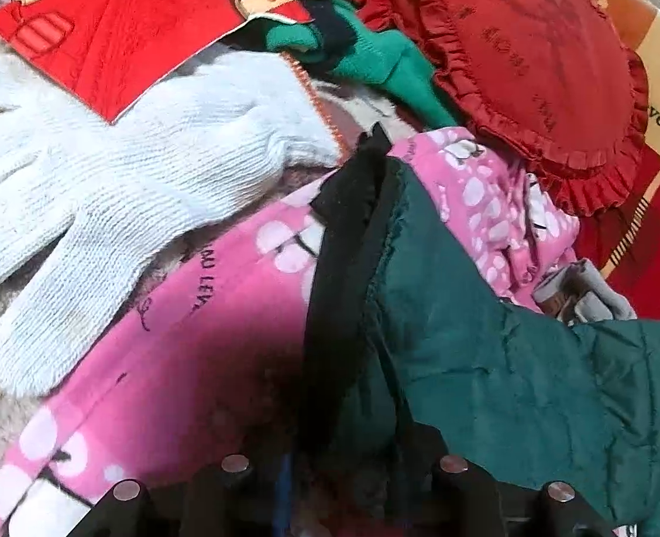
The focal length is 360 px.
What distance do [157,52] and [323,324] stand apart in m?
0.13

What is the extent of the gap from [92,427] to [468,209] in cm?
22.4

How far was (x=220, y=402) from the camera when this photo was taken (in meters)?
0.10

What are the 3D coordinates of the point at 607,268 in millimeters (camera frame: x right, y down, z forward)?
(313, -11, 323)

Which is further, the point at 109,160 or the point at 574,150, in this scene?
the point at 574,150

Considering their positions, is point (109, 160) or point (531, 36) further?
point (531, 36)

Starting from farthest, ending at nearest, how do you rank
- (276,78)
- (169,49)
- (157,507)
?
(276,78) > (169,49) > (157,507)

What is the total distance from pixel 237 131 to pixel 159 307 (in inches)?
2.84

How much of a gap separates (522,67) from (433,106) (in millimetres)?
104

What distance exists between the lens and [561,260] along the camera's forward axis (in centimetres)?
28.6

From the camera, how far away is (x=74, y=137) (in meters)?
0.10

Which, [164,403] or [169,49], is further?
[169,49]

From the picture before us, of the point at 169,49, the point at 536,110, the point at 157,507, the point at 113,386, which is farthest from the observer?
the point at 536,110

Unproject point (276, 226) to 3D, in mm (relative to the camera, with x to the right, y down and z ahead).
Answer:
(-20, -16, 136)

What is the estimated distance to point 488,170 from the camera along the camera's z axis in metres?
0.23

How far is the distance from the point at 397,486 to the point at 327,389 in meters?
0.04

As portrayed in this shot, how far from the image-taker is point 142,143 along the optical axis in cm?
11.0

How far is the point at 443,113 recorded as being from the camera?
0.23m

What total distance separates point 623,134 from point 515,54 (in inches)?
8.85

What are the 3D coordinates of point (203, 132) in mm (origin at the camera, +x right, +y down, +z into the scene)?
(-48, -53, 125)

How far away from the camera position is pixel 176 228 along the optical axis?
0.361 ft

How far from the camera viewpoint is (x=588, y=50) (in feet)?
0.83
